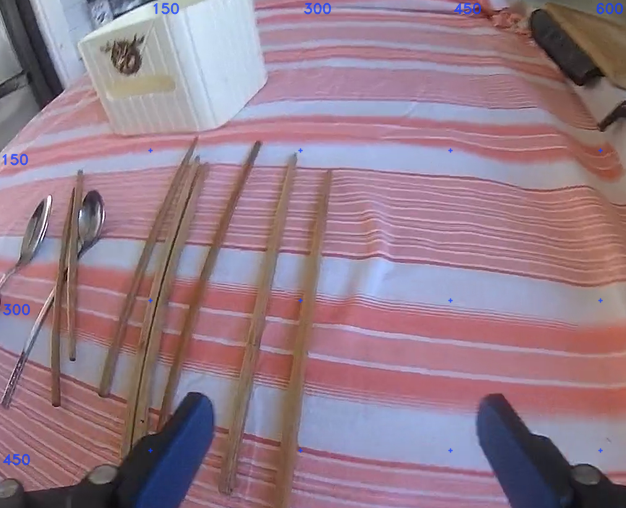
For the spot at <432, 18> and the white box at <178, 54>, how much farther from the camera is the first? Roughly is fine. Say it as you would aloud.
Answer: twenty-five centimetres
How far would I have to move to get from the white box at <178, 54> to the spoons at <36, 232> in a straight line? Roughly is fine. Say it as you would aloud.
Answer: nineteen centimetres
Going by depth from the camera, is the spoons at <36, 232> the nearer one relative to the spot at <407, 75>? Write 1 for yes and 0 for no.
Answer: 1
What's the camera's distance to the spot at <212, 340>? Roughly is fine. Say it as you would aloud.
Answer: nineteen centimetres
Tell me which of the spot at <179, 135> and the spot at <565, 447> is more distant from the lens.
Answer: the spot at <179, 135>
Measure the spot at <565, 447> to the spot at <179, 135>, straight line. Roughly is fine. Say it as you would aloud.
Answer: thirty-eight centimetres
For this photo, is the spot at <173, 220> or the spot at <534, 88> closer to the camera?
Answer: the spot at <173, 220>
